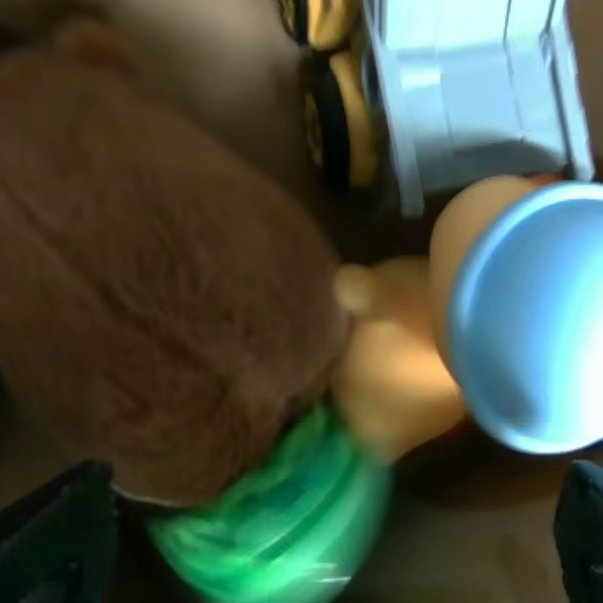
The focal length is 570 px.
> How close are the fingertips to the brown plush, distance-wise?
About 5.4 cm straight-line.
